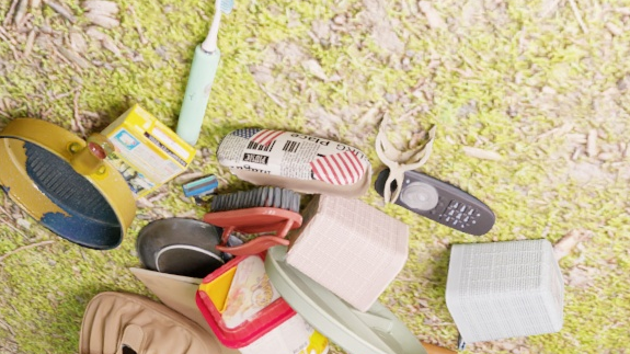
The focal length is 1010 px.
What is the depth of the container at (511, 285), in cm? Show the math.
Opposite edges: (444, 292), (564, 292)
True span across the view ≈ 13.4 cm
Span in pixels = 564 - 444 = 120 px
Distance from the camera = focal length · true span / span in pixels = 1010 · 13.4 / 120 = 112.8 cm
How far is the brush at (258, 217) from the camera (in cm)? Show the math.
Opposite edges: (202, 220), (302, 220)
True span across the view ≈ 11.3 cm
Span in pixels = 302 - 202 = 100 px
Distance from the camera = focal length · true span / span in pixels = 1010 · 11.3 / 100 = 114.1 cm
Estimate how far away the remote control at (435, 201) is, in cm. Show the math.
Opposite edges: (377, 174), (494, 224)
True span across the view ≈ 13.8 cm
Span in pixels = √((494 - 377)² + (224 - 174)²) = 127 px
Distance from the camera = focal length · true span / span in pixels = 1010 · 13.8 / 127 = 109.7 cm
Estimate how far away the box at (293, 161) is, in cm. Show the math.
Opposite edges: (217, 150), (371, 175)
True span across the view ≈ 16.7 cm
Span in pixels = √((371 - 217)² + (175 - 150)²) = 156 px
Distance from the camera = focal length · true span / span in pixels = 1010 · 16.7 / 156 = 108.1 cm
